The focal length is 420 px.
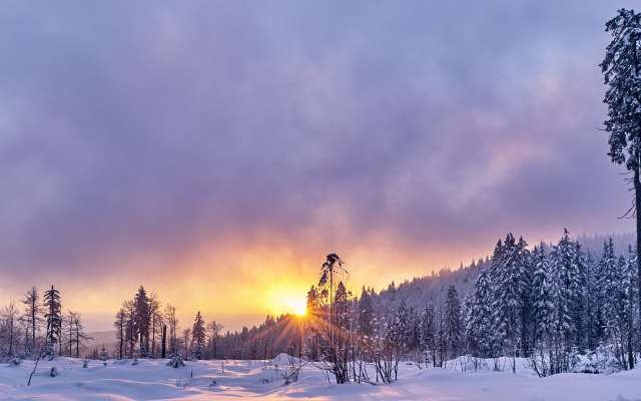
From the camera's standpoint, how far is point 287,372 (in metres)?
21.2

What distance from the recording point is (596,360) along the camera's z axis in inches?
866

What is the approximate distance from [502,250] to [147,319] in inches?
1828

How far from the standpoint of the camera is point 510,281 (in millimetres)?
42312

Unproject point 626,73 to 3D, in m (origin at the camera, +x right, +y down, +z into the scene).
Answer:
(11.17, -4.62, 15.44)

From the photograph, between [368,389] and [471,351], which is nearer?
[368,389]

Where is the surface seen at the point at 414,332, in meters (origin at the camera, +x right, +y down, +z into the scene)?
(16.51, 23.22, 74.56)

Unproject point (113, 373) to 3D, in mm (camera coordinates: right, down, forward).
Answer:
(-9390, 7844, 19203)

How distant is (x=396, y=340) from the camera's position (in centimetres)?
1258

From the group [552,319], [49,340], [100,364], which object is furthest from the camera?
[49,340]

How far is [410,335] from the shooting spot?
69438 mm

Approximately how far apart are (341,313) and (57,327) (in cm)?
5356

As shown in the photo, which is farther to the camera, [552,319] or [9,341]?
[9,341]

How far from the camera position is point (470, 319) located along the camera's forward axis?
2060 inches

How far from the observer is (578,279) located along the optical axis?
1800 inches

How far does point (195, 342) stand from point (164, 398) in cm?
7050

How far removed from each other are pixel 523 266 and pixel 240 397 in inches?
1595

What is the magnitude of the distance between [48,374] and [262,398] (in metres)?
11.5

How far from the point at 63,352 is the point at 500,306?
7579 centimetres

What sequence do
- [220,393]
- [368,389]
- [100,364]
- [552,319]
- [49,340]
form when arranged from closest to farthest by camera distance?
[368,389]
[220,393]
[100,364]
[552,319]
[49,340]

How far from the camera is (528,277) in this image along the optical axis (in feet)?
148

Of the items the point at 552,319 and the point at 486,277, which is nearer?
the point at 552,319

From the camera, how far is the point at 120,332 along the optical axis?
212 feet
